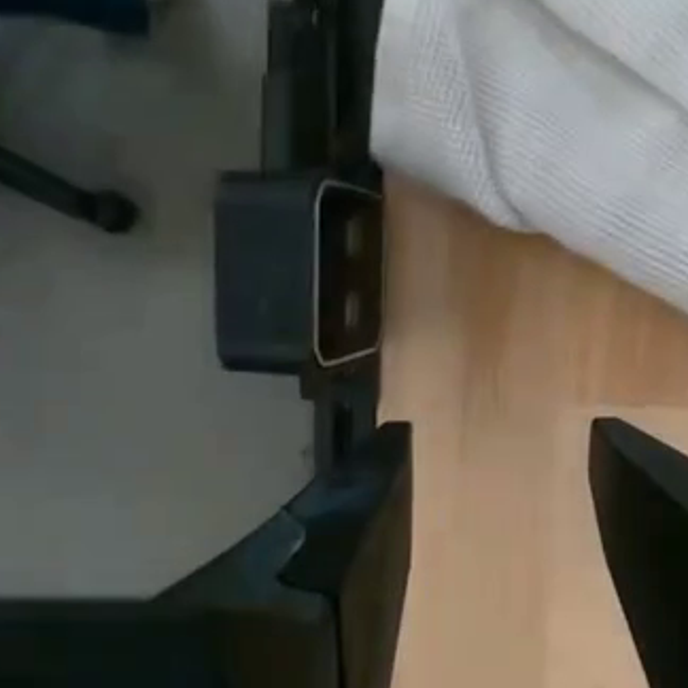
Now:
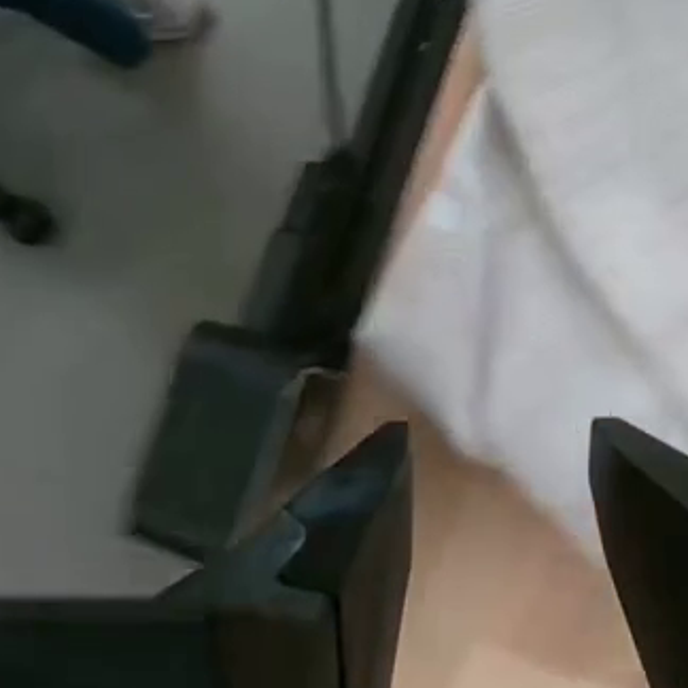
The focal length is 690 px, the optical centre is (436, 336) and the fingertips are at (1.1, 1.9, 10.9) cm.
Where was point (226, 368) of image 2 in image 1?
[257, 203]
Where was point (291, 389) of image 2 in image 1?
[317, 203]
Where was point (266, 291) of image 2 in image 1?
[273, 128]
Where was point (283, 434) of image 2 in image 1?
[319, 241]
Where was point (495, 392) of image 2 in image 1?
[507, 164]
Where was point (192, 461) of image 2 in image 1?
[254, 290]
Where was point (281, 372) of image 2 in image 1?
[306, 193]
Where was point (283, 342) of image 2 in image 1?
[301, 168]
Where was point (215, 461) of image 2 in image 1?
[272, 283]
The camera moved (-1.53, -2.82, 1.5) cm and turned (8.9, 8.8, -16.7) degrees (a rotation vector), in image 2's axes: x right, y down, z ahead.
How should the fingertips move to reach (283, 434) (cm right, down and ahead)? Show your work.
Same point in image 1: (319, 241)
Lens distortion: small
With the camera's turn undone = (319, 241) rotated by (-8.9, -8.8, 16.7) degrees = (228, 300)
Disparity in y = 300 - 434 = -134 px
Pixels from centre = 300 - 336 = -36 px
Depth = (focal length * move down - pixels from centre * move ahead) / disparity = (690 * (-2.82) - (-36) * 1.5) / (-134) = (-1945.8 - (-54)) / (-134) = -1891.8 / (-134) = 14.1 cm
Right of the camera = (x - centre x) * depth / focal length = (283 - 436) * 14.1 / 690 = -3.1 cm
Down from the camera = (y - centre y) * depth / focal length = (434 - 336) * 14.1 / 690 = 2.0 cm
Offset = (right, down, depth) - fingertips = (-3.1, 2.0, 14.1) - (1.1, 1.9, 10.9) = (-4.2, 0.1, 3.2) cm
Between the fingers? no
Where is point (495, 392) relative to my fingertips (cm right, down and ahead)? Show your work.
Same point in image 1: (507, 164)
Lens distortion: small
With the camera's turn undone = (507, 164) rotated by (-8.9, -8.8, 16.7) degrees = (431, 286)
Disparity in y = 286 - 392 = -106 px
Pixels from centre = 286 - 336 = -50 px
Depth = (focal length * move down - pixels from centre * move ahead) / disparity = (690 * (-2.82) - (-50) * 1.5) / (-106) = (-1945.8 - (-75)) / (-106) = -1870.8 / (-106) = 17.6 cm
Right of the camera = (x - centre x) * depth / focal length = (495 - 436) * 17.6 / 690 = 1.5 cm
Down from the camera = (y - centre y) * depth / focal length = (392 - 336) * 17.6 / 690 = 1.4 cm
Offset = (right, down, depth) - fingertips = (1.5, 1.4, 17.6) - (1.1, 1.9, 10.9) = (0.4, -0.5, 6.7) cm
Between the fingers? no
